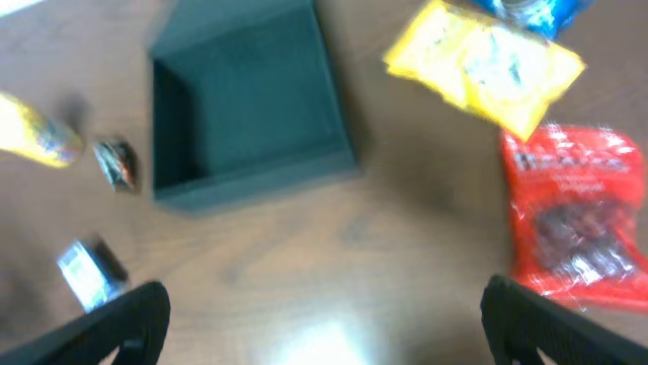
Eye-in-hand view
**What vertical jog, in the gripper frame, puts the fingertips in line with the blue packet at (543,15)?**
3.4 inches up

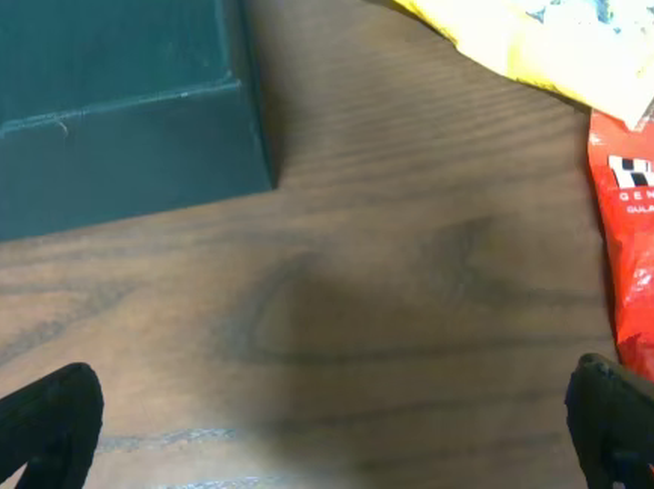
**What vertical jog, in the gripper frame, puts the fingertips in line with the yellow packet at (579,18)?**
2.4 inches up

